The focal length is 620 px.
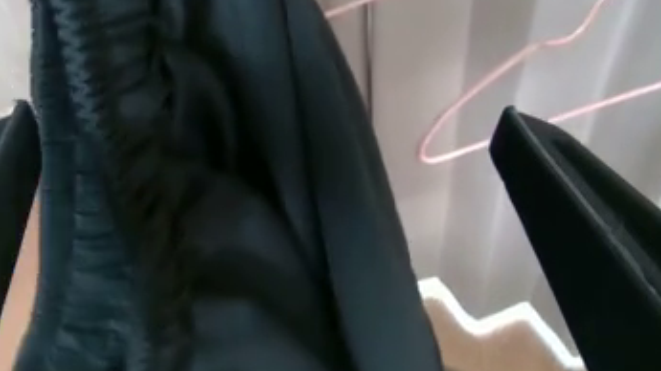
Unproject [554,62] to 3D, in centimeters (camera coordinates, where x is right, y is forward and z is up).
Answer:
(26.3, 79.2, 14.9)

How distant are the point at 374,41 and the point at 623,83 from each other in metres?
0.30

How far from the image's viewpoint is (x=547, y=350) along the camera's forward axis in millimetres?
1364

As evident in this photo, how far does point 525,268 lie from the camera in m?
1.19

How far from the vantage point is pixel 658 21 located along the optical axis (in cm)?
72.2

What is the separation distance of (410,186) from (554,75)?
35.1 centimetres

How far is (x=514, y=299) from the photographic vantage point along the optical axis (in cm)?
127.4

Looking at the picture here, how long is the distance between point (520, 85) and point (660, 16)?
0.16 meters

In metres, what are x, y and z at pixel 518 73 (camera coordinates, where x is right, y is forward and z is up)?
(0.225, 0.803, 0.138)

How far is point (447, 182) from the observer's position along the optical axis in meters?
1.11

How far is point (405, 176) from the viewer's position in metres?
1.08

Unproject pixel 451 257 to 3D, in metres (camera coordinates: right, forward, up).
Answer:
(0.222, 1.246, -0.135)

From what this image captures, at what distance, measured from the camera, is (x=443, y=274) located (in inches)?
52.18

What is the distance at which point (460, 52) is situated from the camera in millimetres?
876

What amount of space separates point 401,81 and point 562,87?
20.2 centimetres

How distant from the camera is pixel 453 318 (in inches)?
54.68
